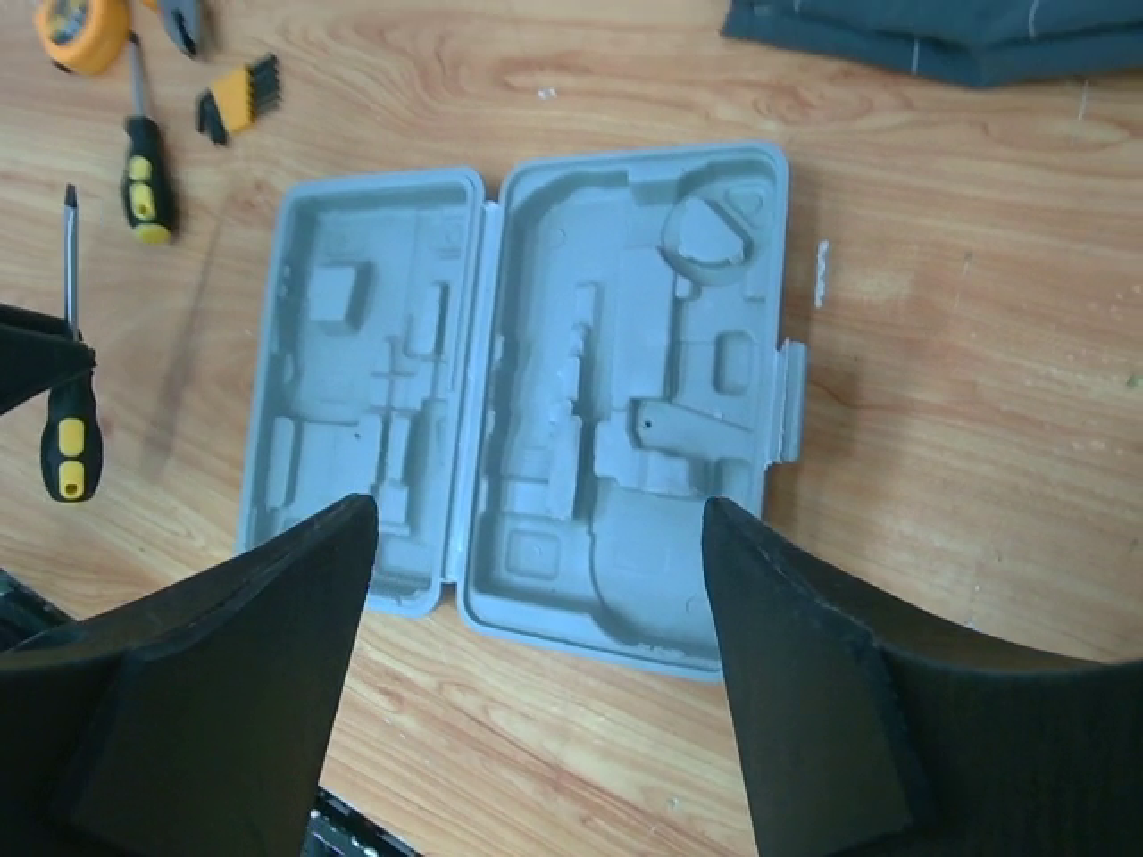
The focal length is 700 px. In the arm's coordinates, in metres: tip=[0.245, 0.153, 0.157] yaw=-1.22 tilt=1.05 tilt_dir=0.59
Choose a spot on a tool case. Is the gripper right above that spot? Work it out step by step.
Tool case: at (542, 366)
Where the gripper would land: (681, 519)
Error right in the image ≈ -0.060 m
Error up in the image ≈ 0.066 m
Image right, in the arm's axes = (cos(yaw), sin(yaw)) = (cos(-1.22), sin(-1.22)) = (0.344, -0.939)
Image up, in the arm's axes = (-sin(yaw), cos(yaw)) = (0.939, 0.344)
Move = error right × image right + error up × image up = -0.060 × (0.344, -0.939) + 0.066 × (0.939, 0.344) = (0.041, 0.079) m
New position = tip + move = (0.245, 0.153) + (0.041, 0.079) = (0.286, 0.232) m
Distance to move = √(0.041² + 0.079²) = 0.089 m
Lined up (within 0.02 m)? 0.089 ≥ 0.02, so no
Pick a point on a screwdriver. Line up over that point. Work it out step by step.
Screwdriver: at (68, 445)
Where the gripper would land: (681, 519)
Error right in the image ≈ -0.285 m
Error up in the image ≈ 0.034 m
Image right, in the arm's axes = (cos(yaw), sin(yaw)) = (cos(-1.22), sin(-1.22)) = (0.344, -0.939)
Image up, in the arm's axes = (-sin(yaw), cos(yaw)) = (0.939, 0.344)
Move = error right × image right + error up × image up = -0.285 × (0.344, -0.939) + 0.034 × (0.939, 0.344) = (-0.066, 0.279) m
New position = tip + move = (0.245, 0.153) + (-0.066, 0.279) = (0.179, 0.432) m
Distance to move = √((-0.066)² + 0.279²) = 0.287 m
Already lined up (within 0.02 m)? 0.287 ≥ 0.02, so no
